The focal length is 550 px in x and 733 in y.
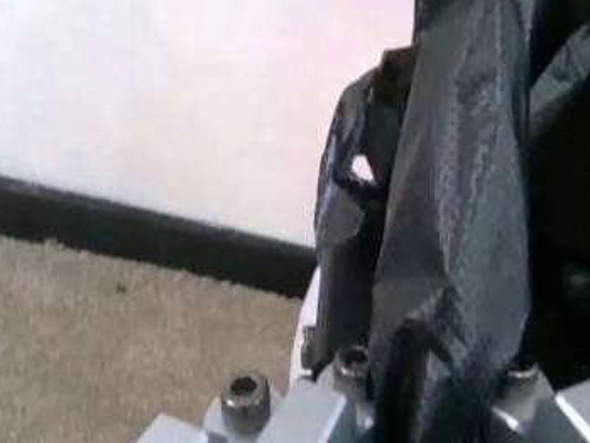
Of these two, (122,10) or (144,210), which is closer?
(122,10)

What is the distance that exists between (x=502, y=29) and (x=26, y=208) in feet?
1.760

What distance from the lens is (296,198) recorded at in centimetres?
53.3

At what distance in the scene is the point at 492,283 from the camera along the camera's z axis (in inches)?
3.46

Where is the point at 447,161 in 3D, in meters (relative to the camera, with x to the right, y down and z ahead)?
(0.026, -0.008, 0.092)

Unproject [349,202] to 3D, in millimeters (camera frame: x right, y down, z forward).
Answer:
(15, -4, 141)

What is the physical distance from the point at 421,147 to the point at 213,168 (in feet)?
1.432

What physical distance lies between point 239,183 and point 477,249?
0.449 metres

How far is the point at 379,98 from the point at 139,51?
37.2cm

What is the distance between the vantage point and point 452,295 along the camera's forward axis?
3.41 inches

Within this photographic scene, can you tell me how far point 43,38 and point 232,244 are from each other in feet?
0.697

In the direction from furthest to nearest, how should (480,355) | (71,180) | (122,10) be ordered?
(71,180), (122,10), (480,355)

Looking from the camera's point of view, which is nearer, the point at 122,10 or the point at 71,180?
the point at 122,10

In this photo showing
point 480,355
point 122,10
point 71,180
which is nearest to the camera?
point 480,355

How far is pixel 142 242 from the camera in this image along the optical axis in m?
0.564

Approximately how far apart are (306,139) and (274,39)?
0.077 meters

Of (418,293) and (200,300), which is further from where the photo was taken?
(200,300)

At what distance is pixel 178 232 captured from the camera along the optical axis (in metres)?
0.557

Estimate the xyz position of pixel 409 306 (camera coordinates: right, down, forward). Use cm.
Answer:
(2.0, 1.1, 9.0)

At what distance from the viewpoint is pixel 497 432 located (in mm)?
88

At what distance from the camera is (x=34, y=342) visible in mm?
505

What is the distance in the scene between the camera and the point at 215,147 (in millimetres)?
510

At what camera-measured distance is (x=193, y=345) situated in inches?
21.01
